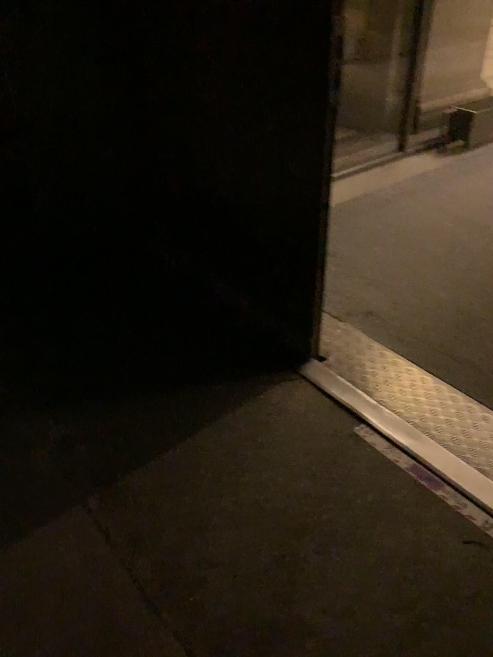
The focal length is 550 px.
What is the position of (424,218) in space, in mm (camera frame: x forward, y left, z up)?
(3072, -1004, 582)

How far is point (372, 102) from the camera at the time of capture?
175 inches

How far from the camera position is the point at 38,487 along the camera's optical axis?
157 cm

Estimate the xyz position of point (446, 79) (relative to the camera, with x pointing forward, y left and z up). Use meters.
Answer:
(4.70, -1.74, 2.09)

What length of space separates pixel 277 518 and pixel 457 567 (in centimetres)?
45

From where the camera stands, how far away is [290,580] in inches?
51.7

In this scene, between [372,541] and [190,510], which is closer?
[372,541]

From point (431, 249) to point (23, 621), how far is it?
92.6 inches

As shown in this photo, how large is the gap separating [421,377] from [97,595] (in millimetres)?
1266

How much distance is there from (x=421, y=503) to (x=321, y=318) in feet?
3.07

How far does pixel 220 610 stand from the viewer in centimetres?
126

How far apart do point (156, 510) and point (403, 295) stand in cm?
148

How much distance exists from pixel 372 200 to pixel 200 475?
226cm

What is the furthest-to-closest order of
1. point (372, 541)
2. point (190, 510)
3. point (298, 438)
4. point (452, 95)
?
point (452, 95)
point (298, 438)
point (190, 510)
point (372, 541)

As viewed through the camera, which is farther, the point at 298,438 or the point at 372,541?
the point at 298,438

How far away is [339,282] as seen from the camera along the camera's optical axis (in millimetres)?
2527

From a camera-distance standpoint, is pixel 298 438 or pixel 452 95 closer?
pixel 298 438

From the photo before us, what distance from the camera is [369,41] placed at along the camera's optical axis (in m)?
4.28

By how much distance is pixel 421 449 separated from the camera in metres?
1.62

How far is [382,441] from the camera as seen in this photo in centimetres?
165

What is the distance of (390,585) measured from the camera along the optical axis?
4.22 ft

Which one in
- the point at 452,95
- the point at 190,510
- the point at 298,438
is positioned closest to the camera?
the point at 190,510

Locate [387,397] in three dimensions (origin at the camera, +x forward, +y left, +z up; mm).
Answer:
(1838, -480, -258)
